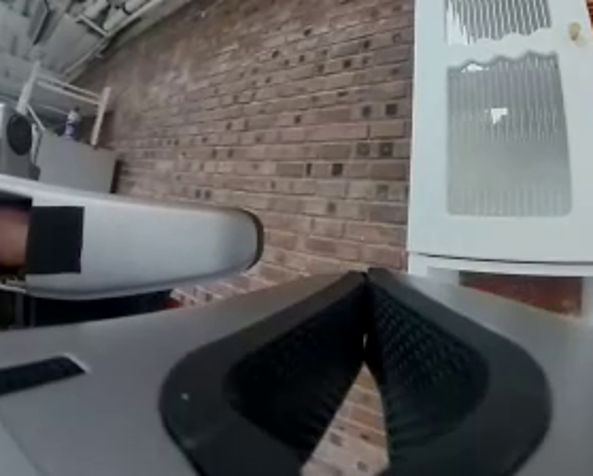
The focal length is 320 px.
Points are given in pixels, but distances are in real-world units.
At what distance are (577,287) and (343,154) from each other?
2.361 ft

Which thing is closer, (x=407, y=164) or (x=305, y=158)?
(x=407, y=164)

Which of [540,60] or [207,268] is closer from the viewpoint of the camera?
[207,268]

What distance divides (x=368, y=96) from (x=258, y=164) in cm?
50.5

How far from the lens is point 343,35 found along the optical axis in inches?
37.08

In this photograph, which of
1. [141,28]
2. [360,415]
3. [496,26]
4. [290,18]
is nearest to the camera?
[496,26]

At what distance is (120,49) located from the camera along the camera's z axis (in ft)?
8.59

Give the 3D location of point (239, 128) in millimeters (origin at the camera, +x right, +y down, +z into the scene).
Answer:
(-250, -435, 1294)

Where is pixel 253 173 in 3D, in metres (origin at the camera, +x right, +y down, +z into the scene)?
(-0.164, -0.236, 1.222)

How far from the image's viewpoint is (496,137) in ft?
1.30

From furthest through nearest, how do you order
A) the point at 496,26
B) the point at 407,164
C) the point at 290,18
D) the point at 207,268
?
the point at 290,18
the point at 407,164
the point at 496,26
the point at 207,268

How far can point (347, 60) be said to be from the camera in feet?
3.06

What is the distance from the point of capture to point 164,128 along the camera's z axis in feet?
5.72

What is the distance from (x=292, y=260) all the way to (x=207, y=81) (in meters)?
1.01

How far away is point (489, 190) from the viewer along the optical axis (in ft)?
1.35

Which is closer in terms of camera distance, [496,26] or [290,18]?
[496,26]

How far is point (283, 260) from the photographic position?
1121 millimetres

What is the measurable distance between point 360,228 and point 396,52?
54.7 centimetres

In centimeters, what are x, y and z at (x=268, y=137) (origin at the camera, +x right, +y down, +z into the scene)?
(-11.2, -36.6, 117.4)

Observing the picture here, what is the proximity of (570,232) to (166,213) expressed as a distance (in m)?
0.46

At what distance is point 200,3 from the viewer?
1658 millimetres

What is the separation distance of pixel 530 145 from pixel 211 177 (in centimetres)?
125.9

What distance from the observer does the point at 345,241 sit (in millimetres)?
958
